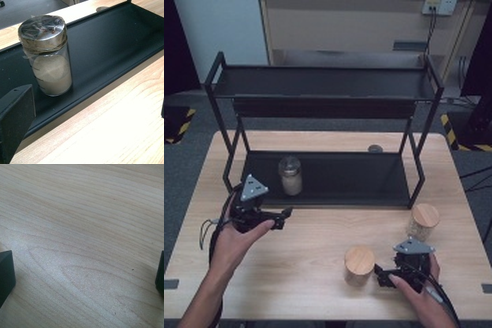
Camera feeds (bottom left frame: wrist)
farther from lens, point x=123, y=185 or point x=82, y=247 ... point x=123, y=185
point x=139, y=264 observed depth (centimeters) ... 10
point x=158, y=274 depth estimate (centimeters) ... 8
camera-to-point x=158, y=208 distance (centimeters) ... 13
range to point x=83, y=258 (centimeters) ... 10
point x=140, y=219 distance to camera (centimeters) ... 12
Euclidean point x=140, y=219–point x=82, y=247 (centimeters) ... 5
